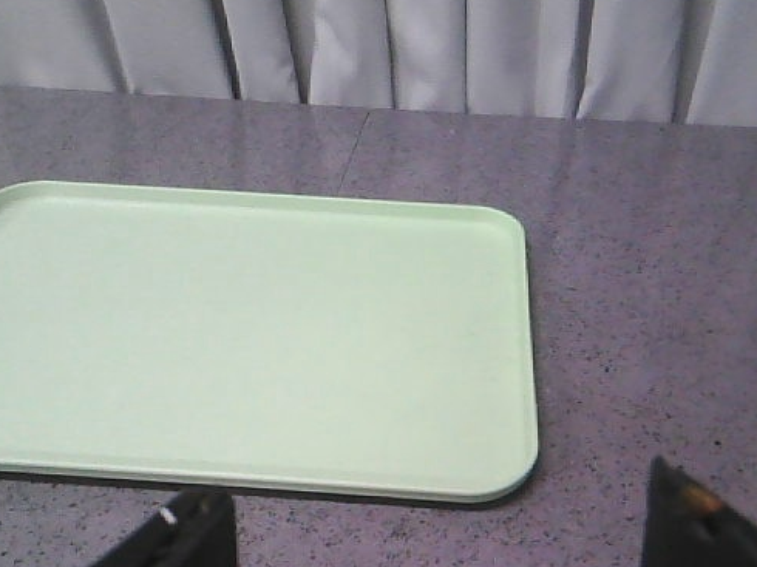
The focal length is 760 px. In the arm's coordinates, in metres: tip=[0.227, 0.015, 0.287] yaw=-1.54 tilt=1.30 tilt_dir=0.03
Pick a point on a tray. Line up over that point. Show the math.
Tray: pixel (303, 343)
Where the gripper would land: below the image
Error right in the image ~ -0.072 m
Error up in the image ~ 0.263 m
Image right, in the arm's axes = (cos(yaw), sin(yaw)) = (cos(-1.54), sin(-1.54)) = (0.031, -1.000)
Image up, in the arm's axes = (-sin(yaw), cos(yaw)) = (1.000, 0.031)
Move = error right * image right + error up * image up = -0.072 * (0.031, -1.000) + 0.263 * (1.000, 0.031) = (0.261, 0.080) m
Target = tip + move = (0.227, 0.015) + (0.261, 0.080) = (0.488, 0.095) m
Distance to move = sqrt(0.261**2 + 0.080**2) = 0.273 m
Lined up to begin with (within 0.02 m)? 0.273 >= 0.02, so no
